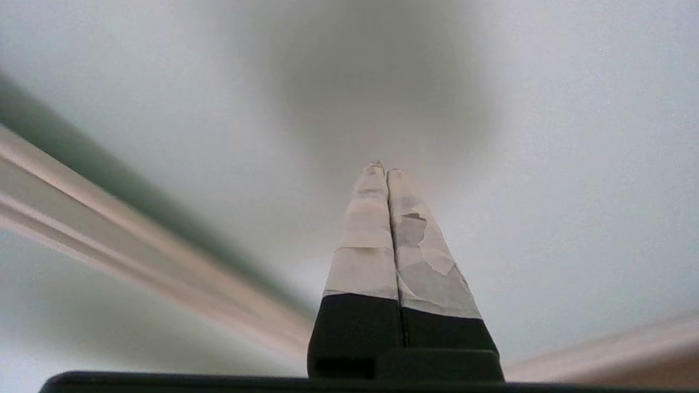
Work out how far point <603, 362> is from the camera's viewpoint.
68.5cm
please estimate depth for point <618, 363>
69.1cm
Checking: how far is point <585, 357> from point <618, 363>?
7.4cm
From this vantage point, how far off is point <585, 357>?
68.5cm
